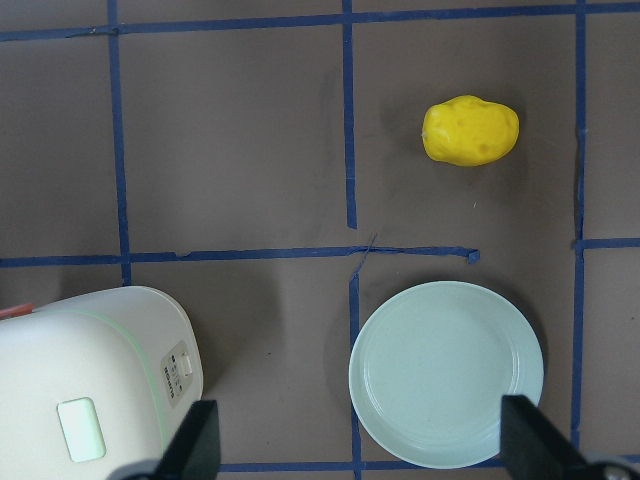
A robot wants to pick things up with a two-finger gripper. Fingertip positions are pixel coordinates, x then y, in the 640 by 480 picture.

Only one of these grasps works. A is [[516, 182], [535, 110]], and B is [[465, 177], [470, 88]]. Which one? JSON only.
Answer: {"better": "B", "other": "misses"}

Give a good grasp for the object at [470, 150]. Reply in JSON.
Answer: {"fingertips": [[456, 176], [477, 90]]}

